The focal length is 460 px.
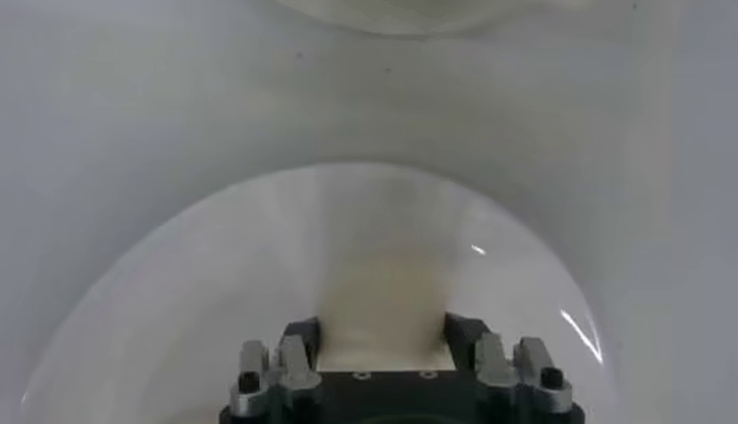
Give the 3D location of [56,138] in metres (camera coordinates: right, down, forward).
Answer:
(-0.151, -0.035, 0.219)

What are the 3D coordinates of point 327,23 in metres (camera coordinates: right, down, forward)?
(-0.023, -0.104, 0.255)

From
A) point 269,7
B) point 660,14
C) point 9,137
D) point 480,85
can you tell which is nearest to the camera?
point 9,137

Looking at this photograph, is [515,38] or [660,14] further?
[660,14]

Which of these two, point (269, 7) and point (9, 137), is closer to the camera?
point (9, 137)

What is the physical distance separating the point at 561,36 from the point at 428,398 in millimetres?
246

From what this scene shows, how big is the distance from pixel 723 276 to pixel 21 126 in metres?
0.433

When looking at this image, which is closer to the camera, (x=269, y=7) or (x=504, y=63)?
(x=269, y=7)

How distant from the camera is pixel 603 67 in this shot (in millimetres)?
300

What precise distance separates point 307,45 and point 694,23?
270 millimetres

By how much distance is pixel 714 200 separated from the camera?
31.9cm

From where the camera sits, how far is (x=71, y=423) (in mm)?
200

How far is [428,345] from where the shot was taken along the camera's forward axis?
258 millimetres

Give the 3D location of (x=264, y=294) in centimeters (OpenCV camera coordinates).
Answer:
(-5.2, 4.2, 22.8)

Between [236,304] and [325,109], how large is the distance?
113 millimetres

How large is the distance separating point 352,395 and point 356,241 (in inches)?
3.84

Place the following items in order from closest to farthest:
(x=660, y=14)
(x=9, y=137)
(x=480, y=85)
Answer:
(x=9, y=137), (x=480, y=85), (x=660, y=14)

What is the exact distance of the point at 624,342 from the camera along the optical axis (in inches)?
11.60

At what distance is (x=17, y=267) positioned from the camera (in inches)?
8.32

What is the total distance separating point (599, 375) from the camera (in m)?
0.263

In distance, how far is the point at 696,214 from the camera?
1.031 feet

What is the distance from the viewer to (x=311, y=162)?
249 mm

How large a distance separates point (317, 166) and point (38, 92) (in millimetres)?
138
